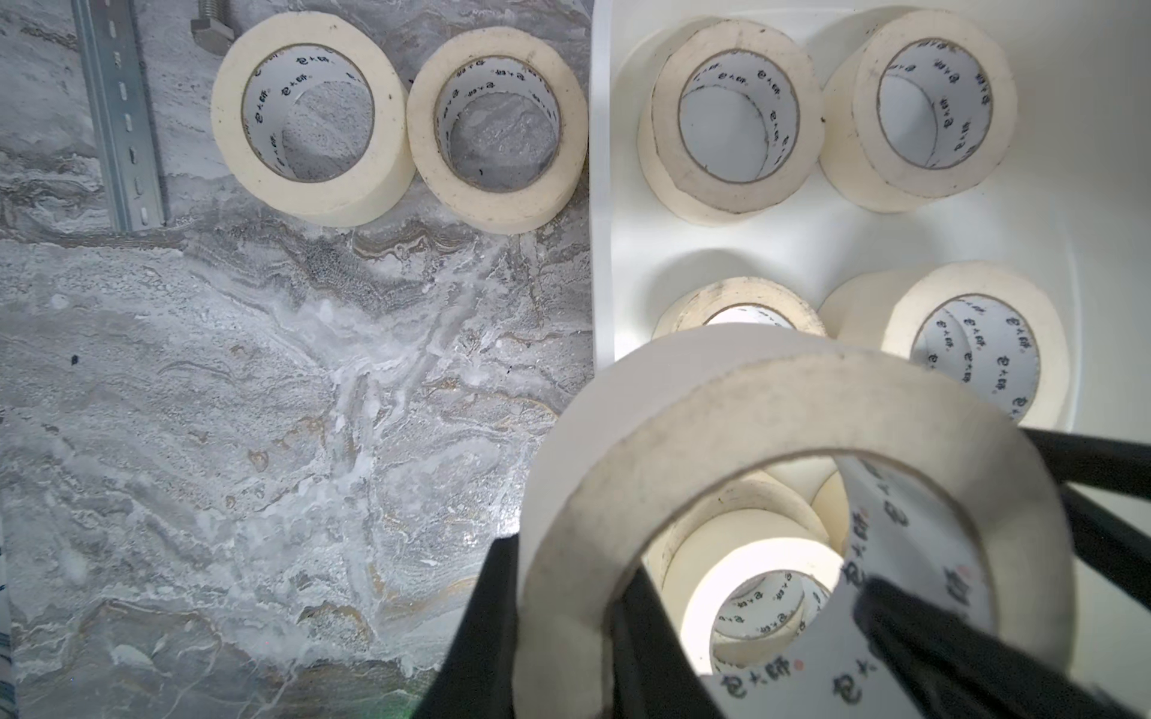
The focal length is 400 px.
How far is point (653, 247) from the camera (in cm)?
29.2
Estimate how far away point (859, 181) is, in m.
0.276
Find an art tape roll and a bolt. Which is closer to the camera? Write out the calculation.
Art tape roll: at (921, 100), depth ≈ 30.1 cm
Bolt: at (213, 36), depth ≈ 26.1 cm
Comparison: 26.1 < 30.1
Closer: bolt
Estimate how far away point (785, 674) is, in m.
0.118
